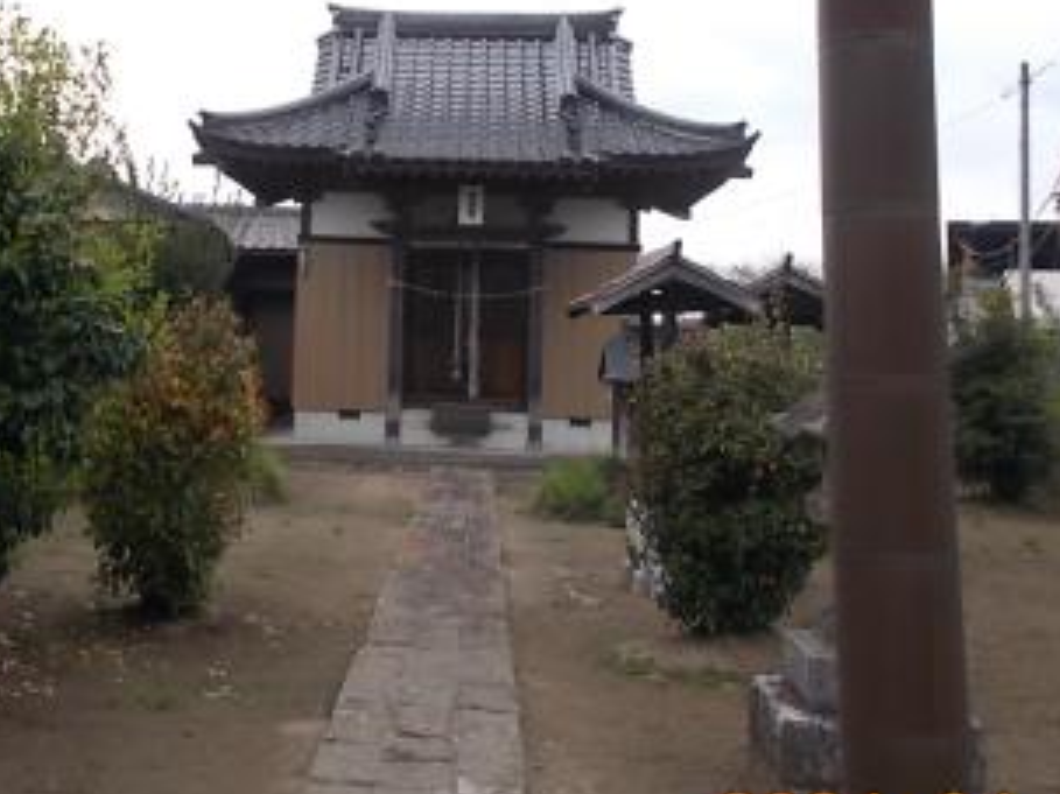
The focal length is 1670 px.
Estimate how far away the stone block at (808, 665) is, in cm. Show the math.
Edges: (812, 627), (814, 712)
Physical size ≈ 38.7 cm
Size in the image = √((814 − 812)² + (712 − 627)²) = 85 px
Depth = focal length × physical size ÷ size in the image = 1670 × 38.7 ÷ 85 = 760.3 cm
